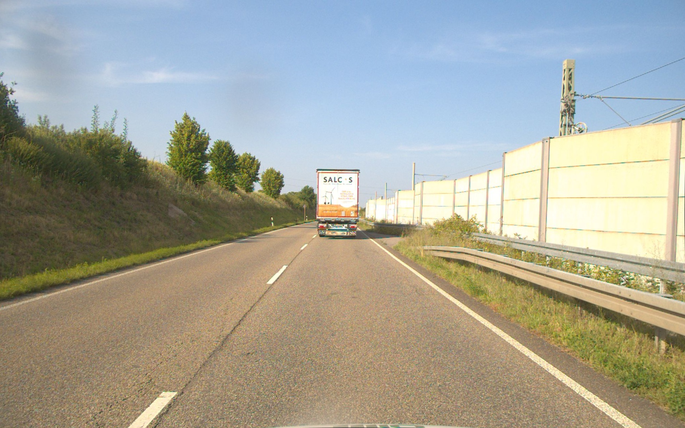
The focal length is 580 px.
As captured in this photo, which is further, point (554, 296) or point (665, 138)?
point (665, 138)

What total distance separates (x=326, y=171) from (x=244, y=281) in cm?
2151

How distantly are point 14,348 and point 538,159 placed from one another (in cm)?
1870

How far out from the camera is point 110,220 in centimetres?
2398

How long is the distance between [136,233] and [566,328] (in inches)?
836

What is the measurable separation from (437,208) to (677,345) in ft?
137

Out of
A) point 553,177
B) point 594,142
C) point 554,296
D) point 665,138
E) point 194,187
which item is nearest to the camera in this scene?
point 554,296

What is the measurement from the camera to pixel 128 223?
25573 mm

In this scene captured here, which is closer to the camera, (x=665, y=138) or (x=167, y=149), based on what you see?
(x=665, y=138)

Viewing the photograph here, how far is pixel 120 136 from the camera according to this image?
109ft

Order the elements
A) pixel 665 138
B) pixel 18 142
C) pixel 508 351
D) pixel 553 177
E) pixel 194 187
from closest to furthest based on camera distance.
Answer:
1. pixel 508 351
2. pixel 665 138
3. pixel 553 177
4. pixel 18 142
5. pixel 194 187

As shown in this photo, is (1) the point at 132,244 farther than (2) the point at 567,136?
Yes

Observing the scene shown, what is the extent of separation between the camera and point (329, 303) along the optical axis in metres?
9.81

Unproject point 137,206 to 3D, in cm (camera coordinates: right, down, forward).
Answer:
(-1091, -20, 2988)

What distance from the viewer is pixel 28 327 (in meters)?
7.36

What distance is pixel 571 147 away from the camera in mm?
19505

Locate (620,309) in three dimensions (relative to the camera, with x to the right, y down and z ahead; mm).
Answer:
(3166, 1093, 6702)

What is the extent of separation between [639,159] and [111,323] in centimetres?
1525

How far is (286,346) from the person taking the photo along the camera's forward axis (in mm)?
6619

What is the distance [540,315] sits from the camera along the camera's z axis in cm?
817

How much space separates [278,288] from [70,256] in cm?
908

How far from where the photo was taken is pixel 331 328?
7600 mm

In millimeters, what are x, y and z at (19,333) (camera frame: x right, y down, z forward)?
(-4063, 1451, 7120)
